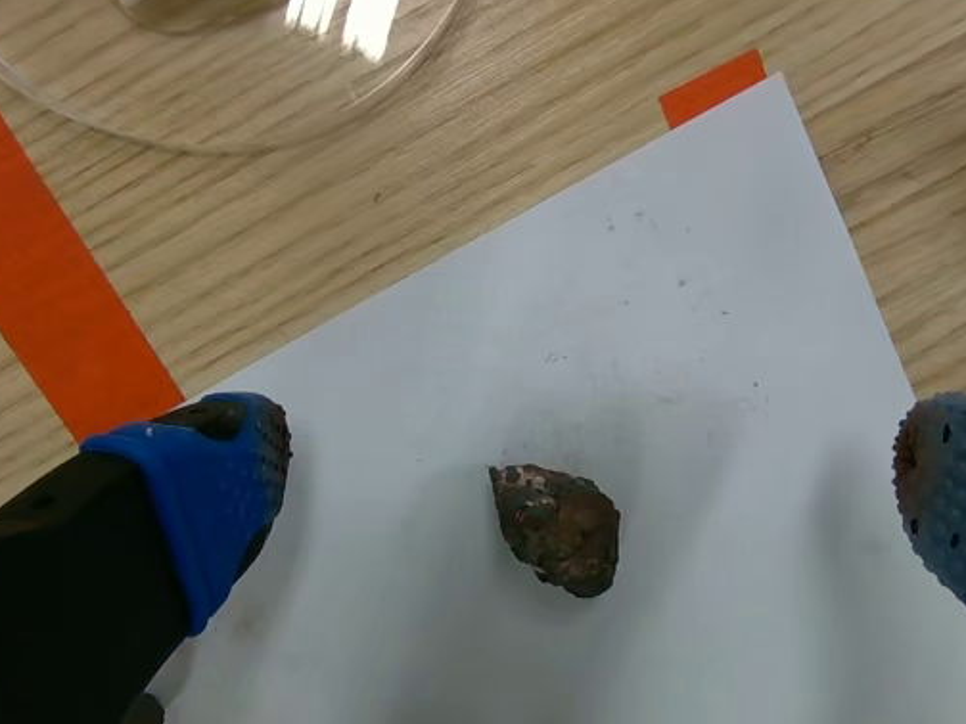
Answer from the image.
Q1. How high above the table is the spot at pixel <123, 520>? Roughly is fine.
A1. 2 inches.

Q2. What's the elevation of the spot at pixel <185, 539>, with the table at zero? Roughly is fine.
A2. 2 inches.

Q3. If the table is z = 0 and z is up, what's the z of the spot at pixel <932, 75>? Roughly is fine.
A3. 0 inches.

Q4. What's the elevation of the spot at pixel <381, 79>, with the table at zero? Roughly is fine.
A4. 0 inches.

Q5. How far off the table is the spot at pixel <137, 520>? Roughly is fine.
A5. 2 inches.

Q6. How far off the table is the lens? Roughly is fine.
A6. 5 inches.

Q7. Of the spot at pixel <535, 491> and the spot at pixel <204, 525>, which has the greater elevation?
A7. The spot at pixel <204, 525>.

